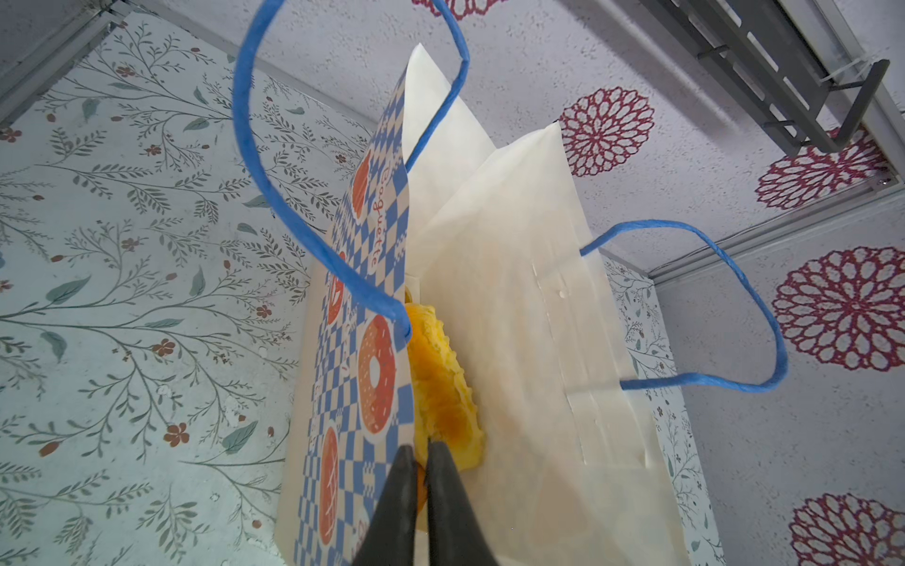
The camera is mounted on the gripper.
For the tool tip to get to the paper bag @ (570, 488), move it 9 cm to the right, 10 cm down and 5 cm forward.
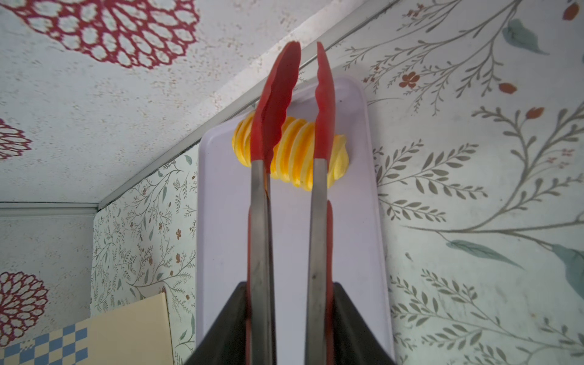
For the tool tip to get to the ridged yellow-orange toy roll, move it 0 cm to the right, 1 cm up and 12 cm forward.
